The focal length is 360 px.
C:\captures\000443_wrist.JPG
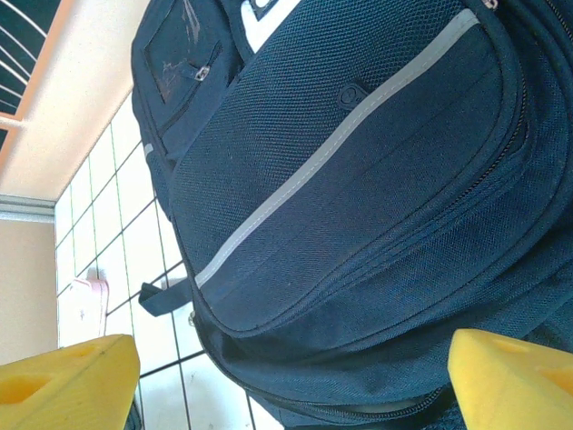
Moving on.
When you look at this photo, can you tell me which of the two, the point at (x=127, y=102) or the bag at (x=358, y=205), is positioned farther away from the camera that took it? the point at (x=127, y=102)
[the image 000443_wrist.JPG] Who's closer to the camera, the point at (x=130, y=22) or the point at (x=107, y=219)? the point at (x=130, y=22)
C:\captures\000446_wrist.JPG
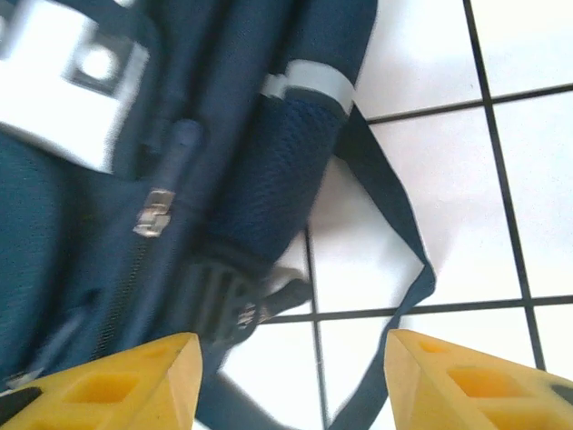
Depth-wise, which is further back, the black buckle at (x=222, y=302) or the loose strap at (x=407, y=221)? the loose strap
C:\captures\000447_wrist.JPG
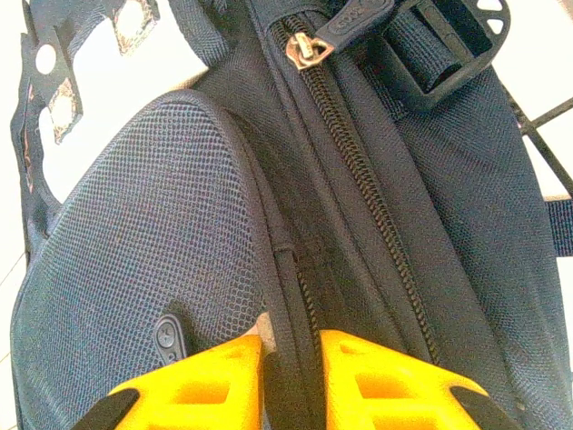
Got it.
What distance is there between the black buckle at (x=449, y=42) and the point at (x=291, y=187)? ~8.6 cm
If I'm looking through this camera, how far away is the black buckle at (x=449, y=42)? ~13.5 cm
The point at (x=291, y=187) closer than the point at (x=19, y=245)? yes
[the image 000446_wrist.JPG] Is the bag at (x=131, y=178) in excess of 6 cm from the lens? yes
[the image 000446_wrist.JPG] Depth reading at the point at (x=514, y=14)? ~18.6 cm
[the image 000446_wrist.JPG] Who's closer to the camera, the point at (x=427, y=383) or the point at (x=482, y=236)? the point at (x=427, y=383)
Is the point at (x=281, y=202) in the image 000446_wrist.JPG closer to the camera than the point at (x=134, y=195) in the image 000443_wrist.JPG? yes
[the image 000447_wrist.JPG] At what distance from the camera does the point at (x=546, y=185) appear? ~15.4 cm
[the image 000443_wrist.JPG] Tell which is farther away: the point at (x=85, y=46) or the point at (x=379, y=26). the point at (x=85, y=46)
